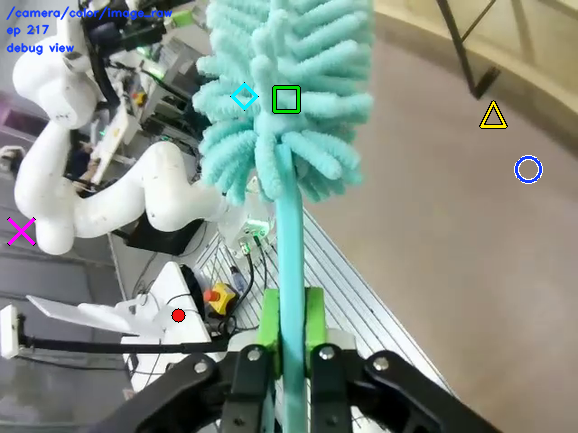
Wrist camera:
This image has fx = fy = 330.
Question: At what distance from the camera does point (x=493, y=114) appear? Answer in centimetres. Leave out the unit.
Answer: 51.7

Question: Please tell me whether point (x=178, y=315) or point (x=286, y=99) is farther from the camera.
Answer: point (x=178, y=315)

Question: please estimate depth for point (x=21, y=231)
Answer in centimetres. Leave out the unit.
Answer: 276.1

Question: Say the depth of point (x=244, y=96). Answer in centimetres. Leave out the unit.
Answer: 11.8

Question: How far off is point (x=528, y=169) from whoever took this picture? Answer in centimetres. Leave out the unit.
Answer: 46.1

